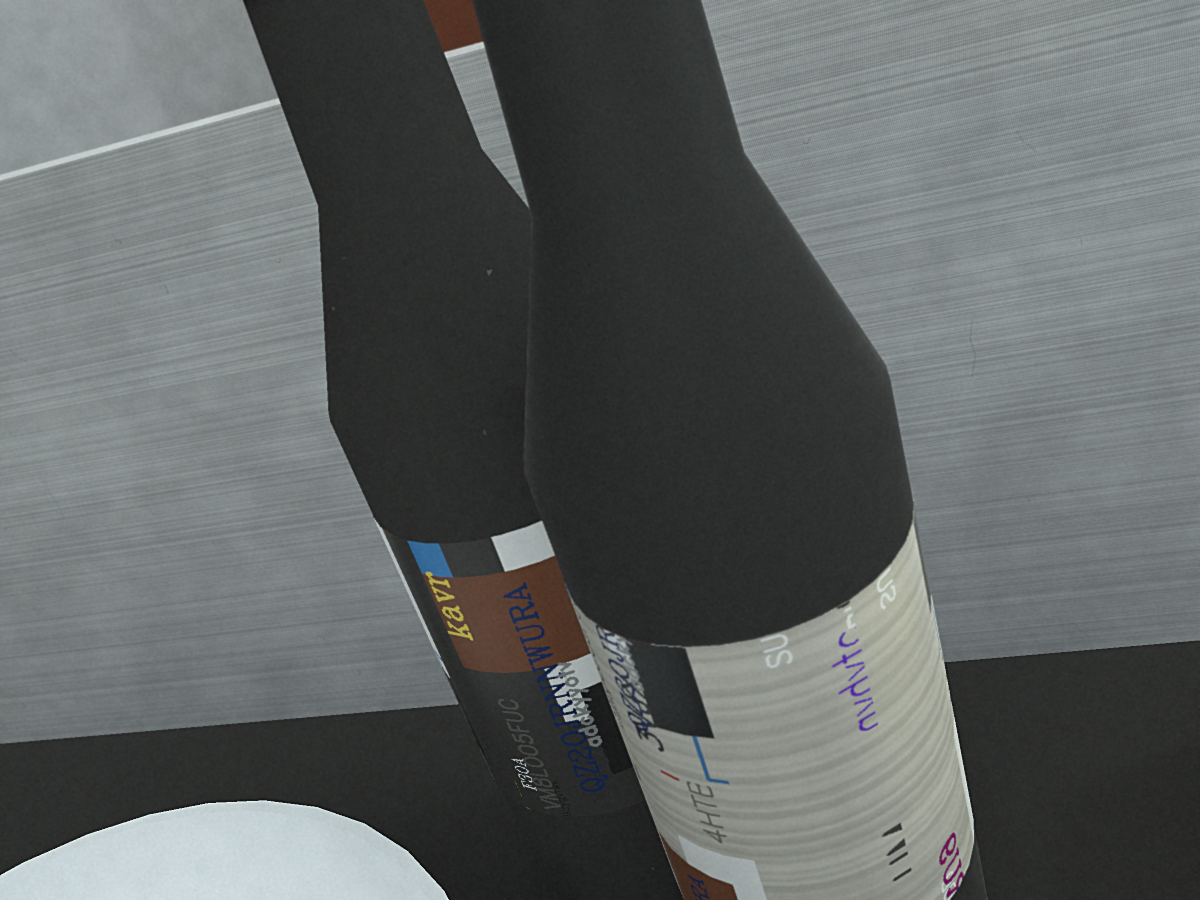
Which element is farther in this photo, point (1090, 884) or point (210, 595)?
point (210, 595)

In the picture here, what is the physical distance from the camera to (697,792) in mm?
193

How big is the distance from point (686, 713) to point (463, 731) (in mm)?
184

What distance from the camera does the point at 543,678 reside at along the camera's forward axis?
0.769 ft

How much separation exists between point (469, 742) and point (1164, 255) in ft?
1.361

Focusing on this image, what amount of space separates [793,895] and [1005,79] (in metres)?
0.437

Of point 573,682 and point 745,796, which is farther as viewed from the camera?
point 573,682

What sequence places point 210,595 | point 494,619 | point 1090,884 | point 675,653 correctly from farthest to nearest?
point 210,595 → point 1090,884 → point 494,619 → point 675,653

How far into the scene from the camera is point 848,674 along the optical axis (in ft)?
0.584

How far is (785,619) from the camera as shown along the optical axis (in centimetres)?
17.0

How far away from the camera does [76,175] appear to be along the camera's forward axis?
0.645 m

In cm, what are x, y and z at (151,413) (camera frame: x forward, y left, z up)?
(72.5, 28.0, 2.3)

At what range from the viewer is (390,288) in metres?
0.204

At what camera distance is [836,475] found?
0.164 m

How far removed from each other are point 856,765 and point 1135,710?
0.136 meters

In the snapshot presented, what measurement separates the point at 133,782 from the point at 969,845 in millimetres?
275

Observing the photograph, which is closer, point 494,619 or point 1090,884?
point 494,619

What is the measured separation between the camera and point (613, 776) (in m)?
0.248

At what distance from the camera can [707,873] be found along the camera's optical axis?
20.6 centimetres

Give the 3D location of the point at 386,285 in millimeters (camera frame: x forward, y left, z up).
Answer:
(204, 37, 29)

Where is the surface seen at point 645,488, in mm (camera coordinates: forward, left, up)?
(162, -6, -5)

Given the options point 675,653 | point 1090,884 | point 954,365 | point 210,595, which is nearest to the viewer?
point 675,653

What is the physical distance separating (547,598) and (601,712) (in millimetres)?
31
